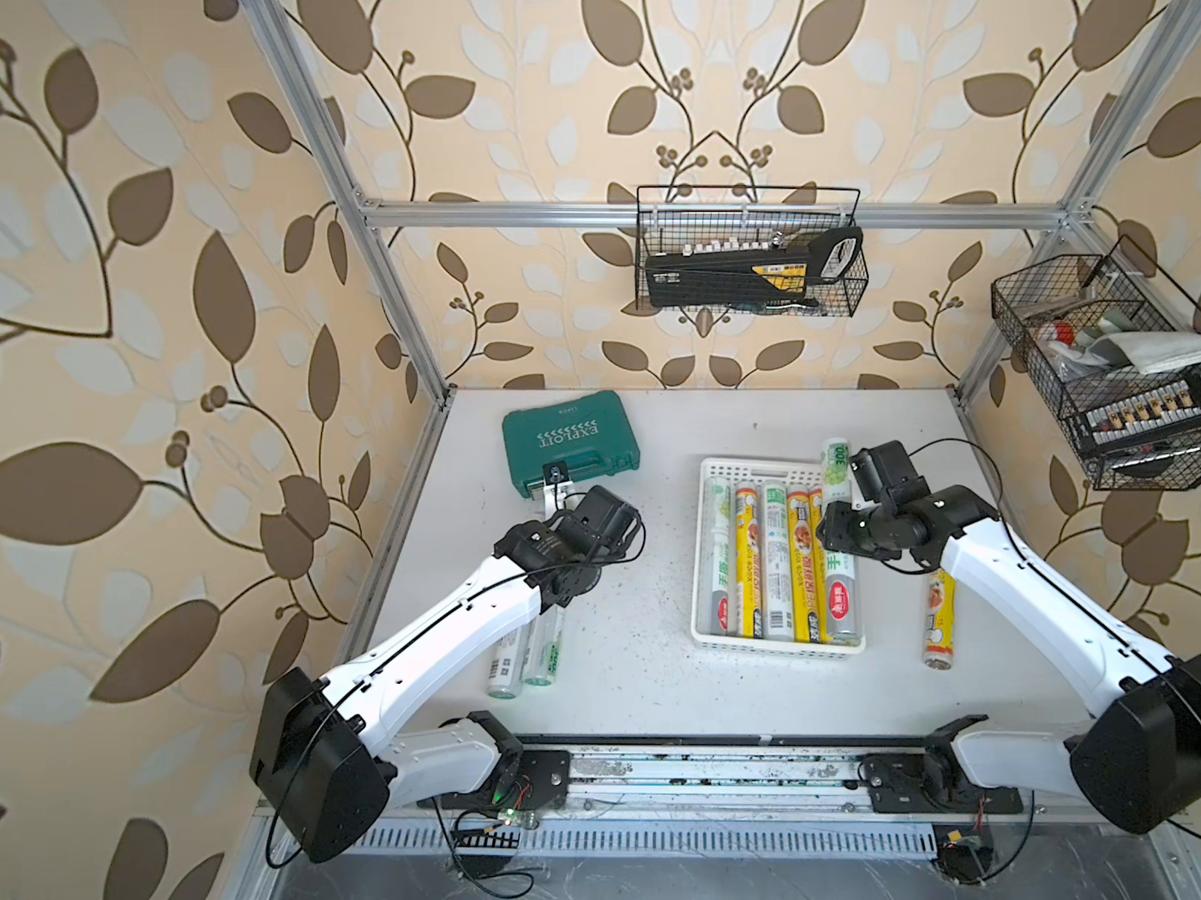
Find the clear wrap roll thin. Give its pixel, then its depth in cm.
(543, 634), 84.7 cm
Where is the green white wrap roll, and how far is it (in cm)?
(778, 514), 97.5 cm
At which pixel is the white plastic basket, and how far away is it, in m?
(769, 467), 1.002 m
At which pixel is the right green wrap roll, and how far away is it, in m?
(843, 607), 0.748 m
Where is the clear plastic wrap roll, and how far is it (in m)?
(504, 680), 0.810 m
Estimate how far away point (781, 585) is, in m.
0.89
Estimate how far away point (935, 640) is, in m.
0.85
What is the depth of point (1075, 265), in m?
0.94
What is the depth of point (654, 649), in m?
0.88
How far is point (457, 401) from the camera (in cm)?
121.9
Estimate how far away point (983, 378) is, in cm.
120.5
